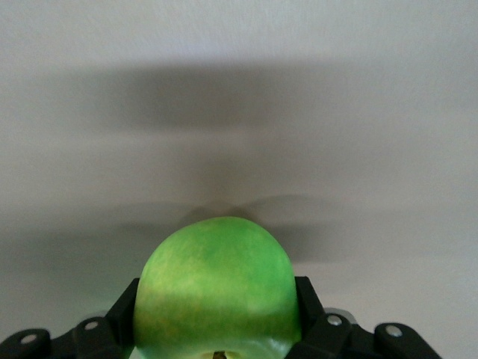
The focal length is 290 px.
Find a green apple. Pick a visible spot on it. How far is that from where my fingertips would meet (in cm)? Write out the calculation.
Where the fingertips would meet: at (221, 286), depth ≈ 16.4 cm
Green apple: at (216, 298), depth ≈ 11.1 cm
Ahead = object depth − fingertip depth = 11.1 − 16.4 = -5.3 cm
Right of the fingertips ≈ 0.2 cm
Down from the fingertips ≈ -1.4 cm
Total distance = √(ahead² + right² + down²) = √((-5.3)² + 0.2² + (-1.4)²) = 5.5 cm
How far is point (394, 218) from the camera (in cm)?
17.6
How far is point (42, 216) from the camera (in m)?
0.183
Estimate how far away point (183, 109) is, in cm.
14.9
